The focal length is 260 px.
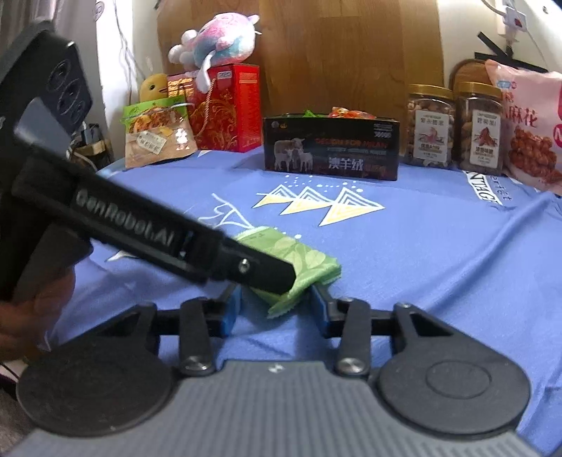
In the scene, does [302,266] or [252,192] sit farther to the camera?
[252,192]

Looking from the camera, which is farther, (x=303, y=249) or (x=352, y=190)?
(x=352, y=190)

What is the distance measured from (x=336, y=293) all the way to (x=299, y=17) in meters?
0.564

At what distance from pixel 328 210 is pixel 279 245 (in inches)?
4.65

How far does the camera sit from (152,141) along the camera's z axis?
1.597 feet

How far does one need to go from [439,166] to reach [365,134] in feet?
0.606

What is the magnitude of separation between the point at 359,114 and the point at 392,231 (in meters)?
0.232

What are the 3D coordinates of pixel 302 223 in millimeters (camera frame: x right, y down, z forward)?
(26, -1, 240)

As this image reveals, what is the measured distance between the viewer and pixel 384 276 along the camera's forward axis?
0.539 ft

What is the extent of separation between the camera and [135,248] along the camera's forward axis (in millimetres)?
73

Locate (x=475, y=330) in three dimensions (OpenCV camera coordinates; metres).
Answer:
(0.119, 0.063, 0.111)

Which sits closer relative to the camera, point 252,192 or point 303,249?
point 303,249

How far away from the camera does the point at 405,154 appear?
0.411 meters

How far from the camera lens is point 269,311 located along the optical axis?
14.0 centimetres

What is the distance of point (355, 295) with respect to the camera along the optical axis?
0.152 m

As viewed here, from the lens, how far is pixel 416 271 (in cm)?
16.1

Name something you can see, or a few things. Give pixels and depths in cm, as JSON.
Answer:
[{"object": "plush toy", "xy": [218, 39], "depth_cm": 40.2}, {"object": "red gift box", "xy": [228, 109], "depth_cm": 48.4}, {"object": "snack bag", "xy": [158, 135], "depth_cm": 49.0}]

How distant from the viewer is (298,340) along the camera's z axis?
0.127 meters
